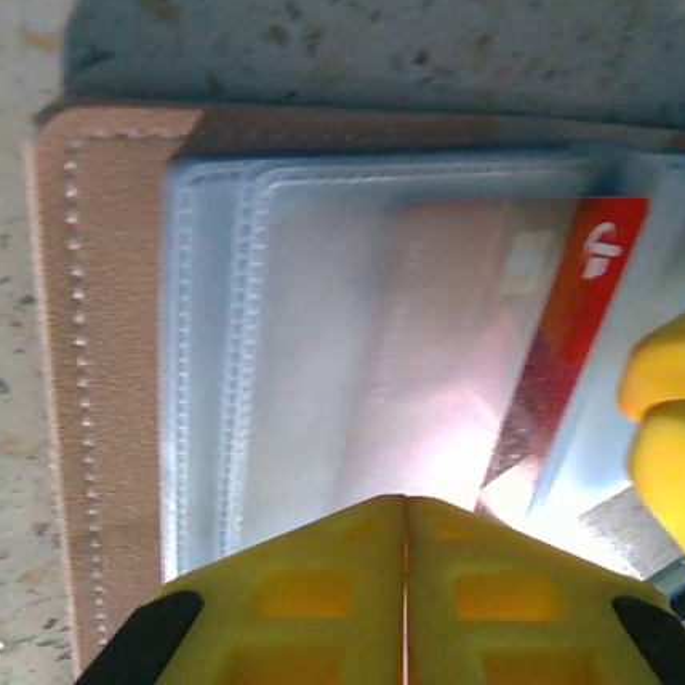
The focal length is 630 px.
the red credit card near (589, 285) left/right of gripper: right
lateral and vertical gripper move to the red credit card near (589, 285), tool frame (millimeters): 33 right, 24 up
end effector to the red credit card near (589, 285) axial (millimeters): 35
